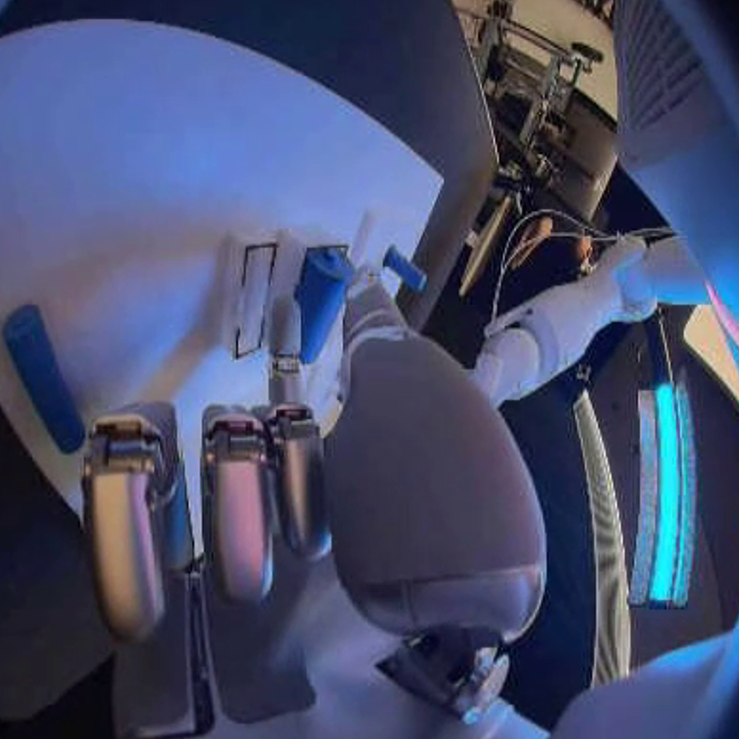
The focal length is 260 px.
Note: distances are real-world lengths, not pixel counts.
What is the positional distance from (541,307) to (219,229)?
17.94 inches

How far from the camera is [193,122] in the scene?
0.197 feet

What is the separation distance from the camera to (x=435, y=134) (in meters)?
0.21

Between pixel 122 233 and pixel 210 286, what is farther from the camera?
pixel 210 286

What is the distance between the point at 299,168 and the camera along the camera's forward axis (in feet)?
0.37

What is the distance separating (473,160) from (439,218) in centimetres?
11.8

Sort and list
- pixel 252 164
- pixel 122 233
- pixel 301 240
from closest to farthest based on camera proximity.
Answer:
pixel 122 233, pixel 252 164, pixel 301 240

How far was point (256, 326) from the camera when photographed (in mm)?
131

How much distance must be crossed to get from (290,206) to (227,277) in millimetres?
45

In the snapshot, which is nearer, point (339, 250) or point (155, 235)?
point (155, 235)

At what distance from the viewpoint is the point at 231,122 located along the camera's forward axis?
0.236 ft

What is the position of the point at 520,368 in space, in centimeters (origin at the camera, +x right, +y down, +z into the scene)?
(23.4, -0.3, 36.3)

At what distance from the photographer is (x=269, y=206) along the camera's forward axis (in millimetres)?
110

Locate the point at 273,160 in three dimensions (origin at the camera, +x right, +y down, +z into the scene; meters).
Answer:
(-0.041, -0.077, 0.097)

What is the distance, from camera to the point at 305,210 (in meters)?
0.13

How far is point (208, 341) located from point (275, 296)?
4.2 cm

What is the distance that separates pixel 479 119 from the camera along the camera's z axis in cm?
28.5

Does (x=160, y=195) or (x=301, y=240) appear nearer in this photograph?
(x=160, y=195)

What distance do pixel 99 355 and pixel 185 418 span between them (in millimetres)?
70

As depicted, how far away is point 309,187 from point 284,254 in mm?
36

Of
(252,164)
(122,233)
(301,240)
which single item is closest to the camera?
(122,233)

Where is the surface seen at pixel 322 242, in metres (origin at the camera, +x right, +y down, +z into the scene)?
(-0.025, -0.056, 0.134)

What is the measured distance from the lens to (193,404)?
13.0cm
